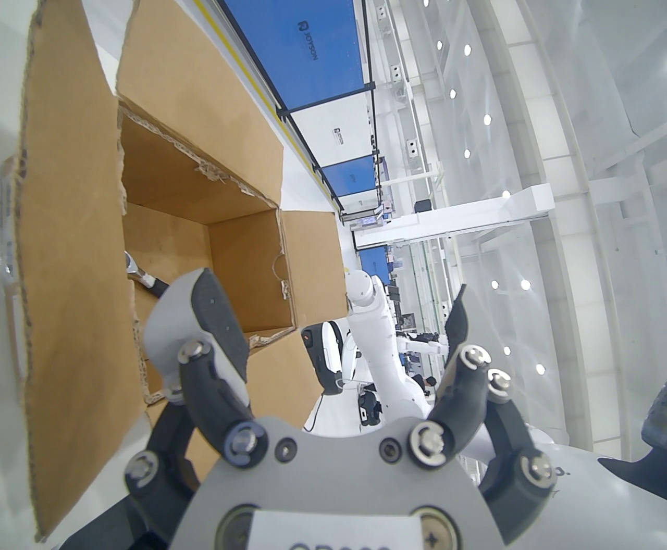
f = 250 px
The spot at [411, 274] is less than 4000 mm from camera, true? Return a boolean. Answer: False
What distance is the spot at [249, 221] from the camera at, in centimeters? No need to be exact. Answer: Close to 47 cm.
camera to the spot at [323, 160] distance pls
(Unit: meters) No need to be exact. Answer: Somewhere near 3.91 m.
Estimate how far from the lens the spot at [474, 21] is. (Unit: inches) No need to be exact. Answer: The depth is 186 in.
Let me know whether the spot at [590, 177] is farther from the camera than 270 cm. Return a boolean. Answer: True
